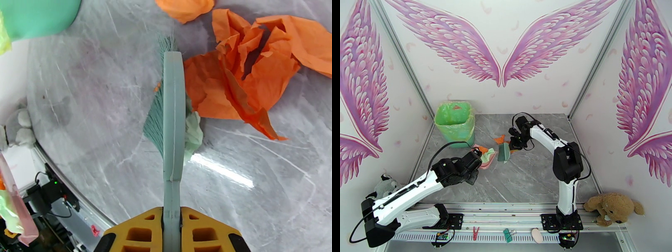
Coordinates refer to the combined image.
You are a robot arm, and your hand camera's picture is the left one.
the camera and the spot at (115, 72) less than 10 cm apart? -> No.
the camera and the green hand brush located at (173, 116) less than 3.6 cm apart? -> No.
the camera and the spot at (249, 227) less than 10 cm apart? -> No.
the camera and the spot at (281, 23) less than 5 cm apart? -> No.
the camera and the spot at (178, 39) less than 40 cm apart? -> Yes.
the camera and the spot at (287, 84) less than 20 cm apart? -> Yes.
